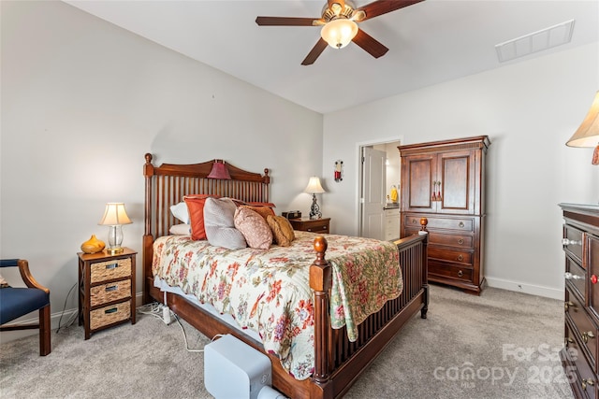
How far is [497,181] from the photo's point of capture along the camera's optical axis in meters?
3.33

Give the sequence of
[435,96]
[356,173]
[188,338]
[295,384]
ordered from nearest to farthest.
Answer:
[295,384], [188,338], [435,96], [356,173]

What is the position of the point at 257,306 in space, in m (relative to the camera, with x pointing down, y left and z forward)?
(0.63, 0.24, 1.50)

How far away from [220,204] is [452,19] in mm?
2752

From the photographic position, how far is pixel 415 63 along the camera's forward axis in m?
3.17

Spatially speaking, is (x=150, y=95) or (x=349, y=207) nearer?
(x=150, y=95)

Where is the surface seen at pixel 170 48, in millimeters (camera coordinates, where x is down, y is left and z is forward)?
(-1725, 1464, 2938)

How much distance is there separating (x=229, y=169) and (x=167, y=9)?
1.77 meters

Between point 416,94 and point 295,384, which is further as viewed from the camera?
point 416,94

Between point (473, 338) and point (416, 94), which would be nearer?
point (473, 338)

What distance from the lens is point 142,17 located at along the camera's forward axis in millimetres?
2434

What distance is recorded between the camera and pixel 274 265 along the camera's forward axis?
160cm

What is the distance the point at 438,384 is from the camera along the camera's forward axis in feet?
5.29

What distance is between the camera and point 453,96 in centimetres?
364

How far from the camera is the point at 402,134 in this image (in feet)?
13.5

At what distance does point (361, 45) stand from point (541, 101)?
246 cm

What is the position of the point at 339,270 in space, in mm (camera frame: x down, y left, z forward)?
(396, -221, 1437)

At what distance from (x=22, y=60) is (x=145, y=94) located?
35.3 inches

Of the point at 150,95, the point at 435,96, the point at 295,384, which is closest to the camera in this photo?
the point at 295,384

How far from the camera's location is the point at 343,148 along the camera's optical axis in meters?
4.88

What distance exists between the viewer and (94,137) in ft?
8.01

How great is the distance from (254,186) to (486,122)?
129 inches

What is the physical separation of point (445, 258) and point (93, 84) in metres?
4.31
